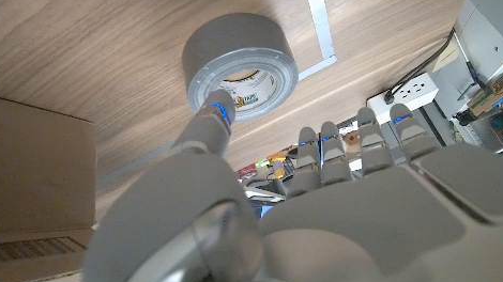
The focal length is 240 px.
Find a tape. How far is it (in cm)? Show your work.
Pixel: (240, 65)
Opposite edges: (184, 75), (293, 59)
Size in pixels = sqrt((293 - 184)^2 + (75 - 59)^2) = 110 px
Real size: about 12.2 cm
Depth = focal length * real size / size in pixels = 240 * 12.2 / 110 = 26.6 cm
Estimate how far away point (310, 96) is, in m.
0.466
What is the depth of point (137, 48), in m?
0.258
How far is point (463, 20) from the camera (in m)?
1.410
